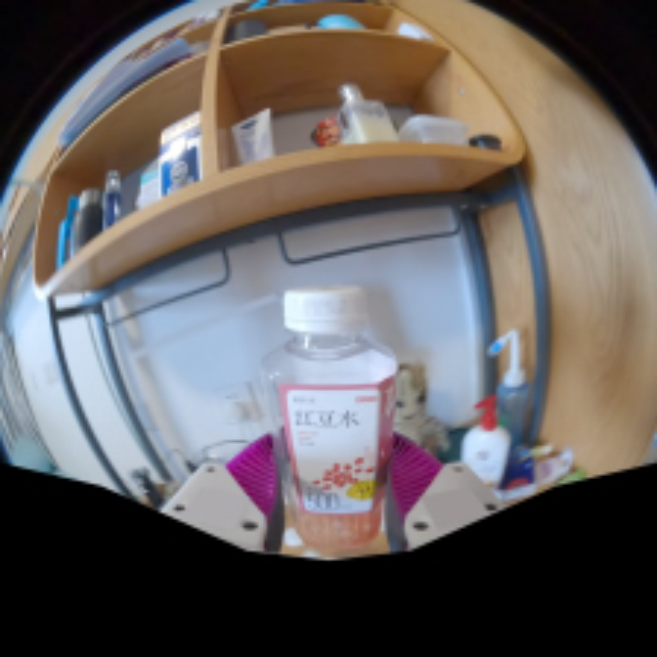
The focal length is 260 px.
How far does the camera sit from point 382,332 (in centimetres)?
49.9

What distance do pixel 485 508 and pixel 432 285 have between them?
48.7 cm

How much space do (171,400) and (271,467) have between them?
0.516 m

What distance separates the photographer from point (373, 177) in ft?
0.828

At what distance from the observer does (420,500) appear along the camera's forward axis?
0.075 m

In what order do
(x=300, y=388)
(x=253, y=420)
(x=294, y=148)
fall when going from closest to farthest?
1. (x=300, y=388)
2. (x=294, y=148)
3. (x=253, y=420)

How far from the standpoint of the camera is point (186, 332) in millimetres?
467

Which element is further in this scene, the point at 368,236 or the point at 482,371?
the point at 482,371

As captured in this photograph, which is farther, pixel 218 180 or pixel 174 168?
pixel 174 168

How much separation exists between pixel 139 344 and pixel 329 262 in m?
0.460

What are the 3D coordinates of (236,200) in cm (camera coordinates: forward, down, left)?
(23.1, -13.1, 9.7)

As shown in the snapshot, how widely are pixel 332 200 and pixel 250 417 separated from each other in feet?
1.428

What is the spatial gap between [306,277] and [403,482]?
42.1cm

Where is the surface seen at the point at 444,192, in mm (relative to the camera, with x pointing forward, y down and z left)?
(336, -215, -182)

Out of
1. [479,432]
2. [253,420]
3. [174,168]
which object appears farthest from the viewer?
[253,420]

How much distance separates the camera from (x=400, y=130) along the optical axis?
22.5 centimetres

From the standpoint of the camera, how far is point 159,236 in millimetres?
242

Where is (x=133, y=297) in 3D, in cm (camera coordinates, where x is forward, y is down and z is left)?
(44.7, -6.7, 44.0)

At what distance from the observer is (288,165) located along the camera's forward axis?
0.189 meters

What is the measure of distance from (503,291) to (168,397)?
29.56 inches

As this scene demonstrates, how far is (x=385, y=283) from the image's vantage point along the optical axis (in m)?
0.486

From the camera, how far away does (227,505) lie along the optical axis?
0.069m
